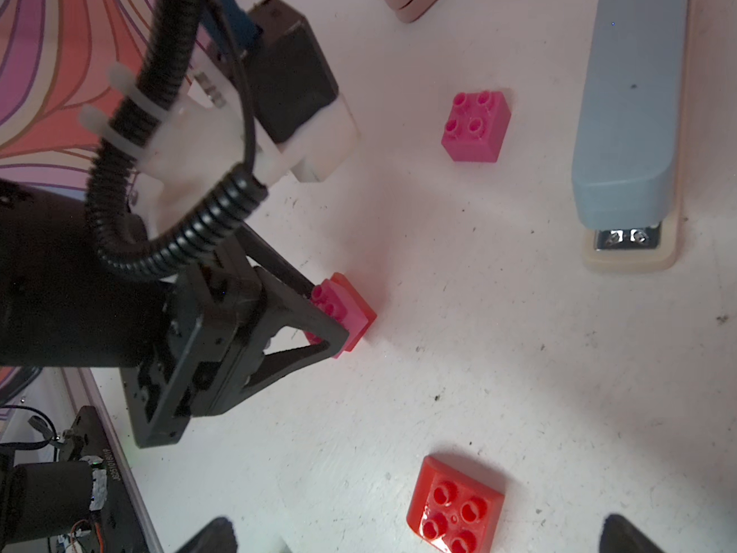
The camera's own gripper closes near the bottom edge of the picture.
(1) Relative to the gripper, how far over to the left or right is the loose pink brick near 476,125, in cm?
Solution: Roughly 3.1 centimetres right for the loose pink brick near 476,125.
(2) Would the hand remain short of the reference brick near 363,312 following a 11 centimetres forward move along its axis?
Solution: yep
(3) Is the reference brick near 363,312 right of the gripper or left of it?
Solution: Left, judging by the image.
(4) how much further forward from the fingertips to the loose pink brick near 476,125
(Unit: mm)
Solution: 193 millimetres.
